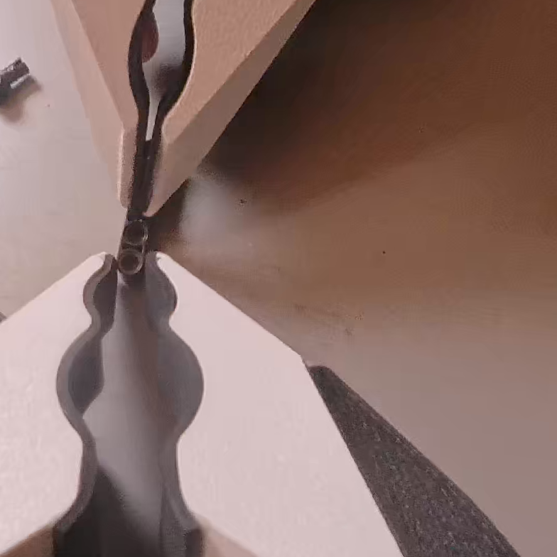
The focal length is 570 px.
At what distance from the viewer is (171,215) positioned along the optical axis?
160 mm

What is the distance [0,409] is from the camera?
7.8cm

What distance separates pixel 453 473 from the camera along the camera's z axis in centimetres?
15.2

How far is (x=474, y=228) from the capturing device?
0.172 meters

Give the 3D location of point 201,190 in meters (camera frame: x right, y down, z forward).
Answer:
(-0.023, -0.025, 0.164)

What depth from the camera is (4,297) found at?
0.478 feet

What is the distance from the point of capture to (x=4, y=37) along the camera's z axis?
0.555 ft

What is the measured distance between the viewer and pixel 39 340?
93 mm

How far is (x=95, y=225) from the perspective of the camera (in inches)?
6.14

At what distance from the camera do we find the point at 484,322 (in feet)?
0.540
